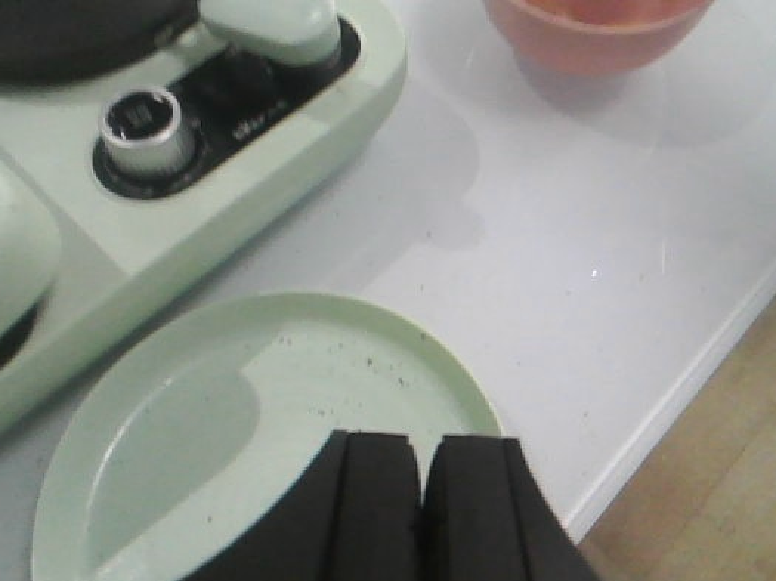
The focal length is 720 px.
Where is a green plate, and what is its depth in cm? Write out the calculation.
Location: (204, 425)
Edge pixels: (36, 518), (428, 334)
Size in the image = sqrt((428 - 36)^2 + (518 - 334)^2) = 433 px
Physical size ≈ 16.9 cm
Depth = focal length * physical size / size in the image = 720 * 16.9 / 433 = 28.1 cm
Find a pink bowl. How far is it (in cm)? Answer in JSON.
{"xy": [591, 37], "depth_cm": 35.2}
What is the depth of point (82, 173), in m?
0.303
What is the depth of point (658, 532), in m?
1.075
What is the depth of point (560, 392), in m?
0.328
